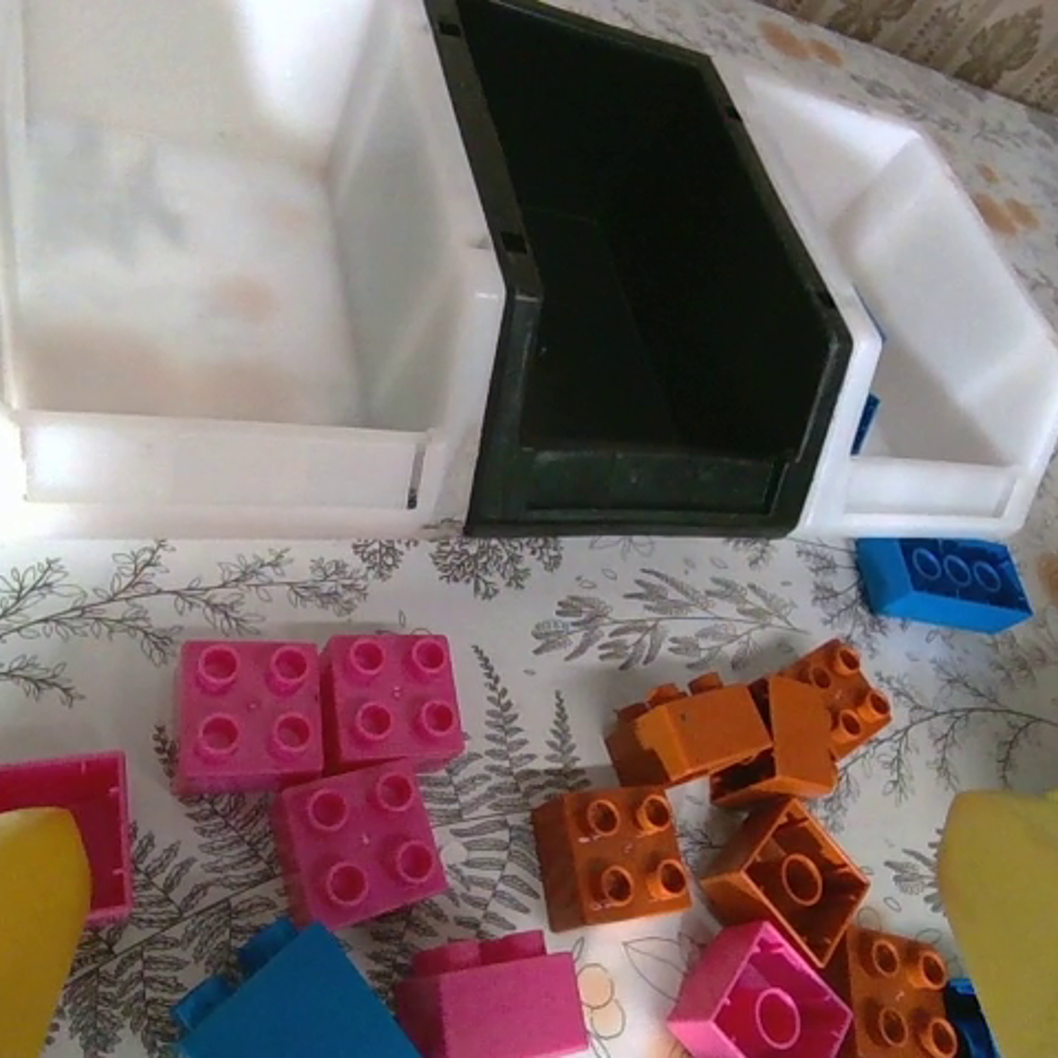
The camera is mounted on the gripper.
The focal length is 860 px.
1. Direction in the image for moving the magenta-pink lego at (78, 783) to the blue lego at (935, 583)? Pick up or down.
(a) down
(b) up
(b)
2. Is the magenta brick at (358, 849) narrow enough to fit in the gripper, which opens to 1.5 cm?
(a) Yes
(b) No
(b)
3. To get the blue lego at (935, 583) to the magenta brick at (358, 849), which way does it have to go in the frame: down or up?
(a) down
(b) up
(a)
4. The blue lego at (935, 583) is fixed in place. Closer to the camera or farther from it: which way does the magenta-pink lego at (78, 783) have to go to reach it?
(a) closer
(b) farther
(b)
